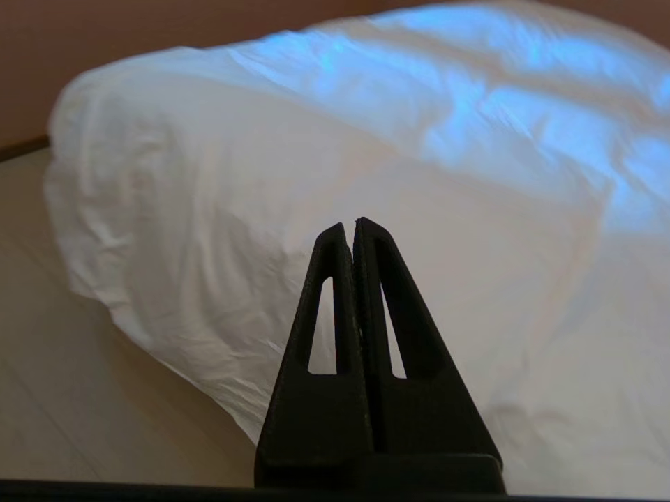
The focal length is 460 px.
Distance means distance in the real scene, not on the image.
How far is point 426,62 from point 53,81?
1.152 metres

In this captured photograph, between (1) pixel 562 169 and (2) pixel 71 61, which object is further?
(2) pixel 71 61

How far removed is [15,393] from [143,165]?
23.56 inches

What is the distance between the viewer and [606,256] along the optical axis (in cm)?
67.3

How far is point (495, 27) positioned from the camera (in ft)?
4.748

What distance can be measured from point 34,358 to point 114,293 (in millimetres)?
349

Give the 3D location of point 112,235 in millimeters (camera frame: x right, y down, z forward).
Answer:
(-399, -28, 801)

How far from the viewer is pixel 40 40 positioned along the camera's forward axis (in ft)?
4.321

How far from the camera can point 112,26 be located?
4.820 feet

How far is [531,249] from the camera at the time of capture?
0.645 metres

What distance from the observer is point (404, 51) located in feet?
3.639

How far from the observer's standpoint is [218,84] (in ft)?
2.592

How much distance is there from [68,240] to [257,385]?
0.510 m

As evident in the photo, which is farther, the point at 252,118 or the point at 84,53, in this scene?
the point at 84,53

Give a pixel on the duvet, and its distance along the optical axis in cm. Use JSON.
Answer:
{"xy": [394, 208], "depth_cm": 64.9}

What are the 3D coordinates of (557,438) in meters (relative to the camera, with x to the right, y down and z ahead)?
(0.234, 0.199, 0.493)

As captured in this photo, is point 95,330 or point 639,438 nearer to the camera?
point 639,438

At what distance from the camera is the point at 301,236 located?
2.043ft
